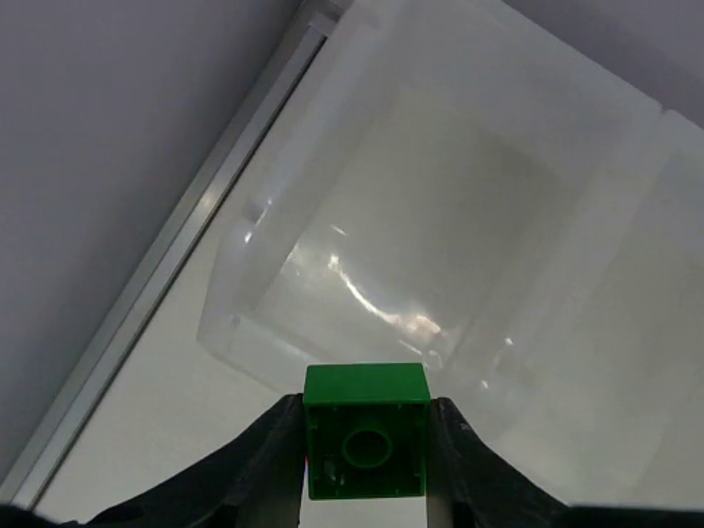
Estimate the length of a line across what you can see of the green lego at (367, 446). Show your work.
Physical size ≈ 3.3 cm
Edge pixels: (365, 363), (369, 496)
Apparent size = sqrt((369 - 365)^2 + (496 - 363)^2) = 133 px
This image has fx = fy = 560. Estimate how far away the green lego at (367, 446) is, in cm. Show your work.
Depth = focal length * physical size / apparent size = 560 * 3.3 / 133 = 13.9 cm
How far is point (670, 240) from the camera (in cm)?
29.6
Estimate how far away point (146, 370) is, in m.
0.286
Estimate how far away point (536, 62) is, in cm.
24.4
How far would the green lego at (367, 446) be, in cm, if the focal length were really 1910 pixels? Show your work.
Depth = focal length * physical size / apparent size = 1910 * 3.3 / 133 = 47.4 cm
